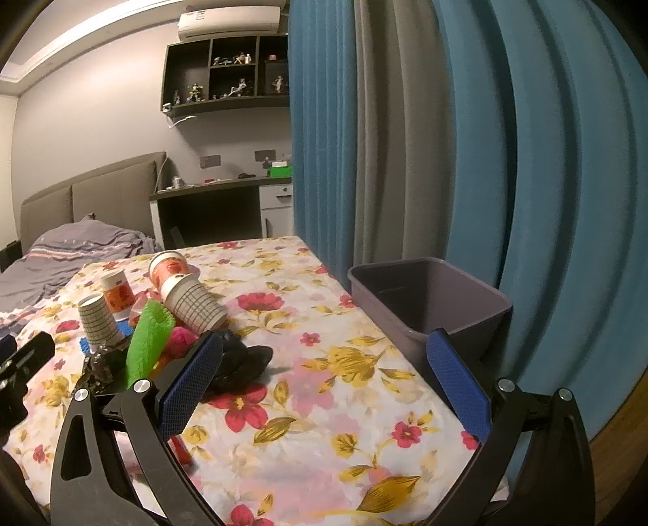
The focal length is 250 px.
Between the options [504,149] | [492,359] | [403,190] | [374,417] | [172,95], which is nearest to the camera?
[374,417]

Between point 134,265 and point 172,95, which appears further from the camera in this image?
point 172,95

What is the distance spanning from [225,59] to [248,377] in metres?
2.110

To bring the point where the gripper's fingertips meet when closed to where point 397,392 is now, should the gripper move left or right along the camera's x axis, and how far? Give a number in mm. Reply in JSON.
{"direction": "right", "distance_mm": 80}

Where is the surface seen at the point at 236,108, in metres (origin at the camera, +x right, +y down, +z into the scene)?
(-0.690, -1.246, 1.633)

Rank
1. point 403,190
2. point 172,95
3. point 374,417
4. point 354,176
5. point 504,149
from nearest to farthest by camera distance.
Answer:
point 374,417, point 504,149, point 403,190, point 354,176, point 172,95

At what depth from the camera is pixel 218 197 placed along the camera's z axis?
159.7 centimetres

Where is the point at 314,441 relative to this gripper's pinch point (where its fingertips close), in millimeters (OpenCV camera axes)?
(-9, 125, 59)

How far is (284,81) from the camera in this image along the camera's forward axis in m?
1.534

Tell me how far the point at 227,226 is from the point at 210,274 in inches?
49.19

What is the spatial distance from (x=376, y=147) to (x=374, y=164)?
4.2 centimetres

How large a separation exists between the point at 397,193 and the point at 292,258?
0.989ft

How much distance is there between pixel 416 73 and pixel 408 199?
11.56 inches

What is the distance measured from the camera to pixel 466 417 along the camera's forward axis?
64 mm

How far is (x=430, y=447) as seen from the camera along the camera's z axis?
0.557ft

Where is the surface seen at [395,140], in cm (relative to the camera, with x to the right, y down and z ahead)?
(17.3, -29.4, 52.6)

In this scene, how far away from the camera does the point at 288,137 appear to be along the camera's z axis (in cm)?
189.1

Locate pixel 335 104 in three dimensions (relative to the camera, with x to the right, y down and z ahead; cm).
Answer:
(4.4, -55.1, 73.9)

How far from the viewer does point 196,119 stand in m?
1.579

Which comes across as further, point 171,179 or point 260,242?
point 171,179

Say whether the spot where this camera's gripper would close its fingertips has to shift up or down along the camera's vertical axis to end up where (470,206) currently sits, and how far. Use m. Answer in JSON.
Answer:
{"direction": "up", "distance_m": 0.145}

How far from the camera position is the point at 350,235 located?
29.58 inches

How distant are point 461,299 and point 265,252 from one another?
0.492m

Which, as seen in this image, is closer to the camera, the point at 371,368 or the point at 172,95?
the point at 371,368

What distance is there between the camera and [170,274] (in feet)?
1.010

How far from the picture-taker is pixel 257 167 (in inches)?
75.01

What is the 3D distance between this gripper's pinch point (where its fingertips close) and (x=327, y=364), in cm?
17.9
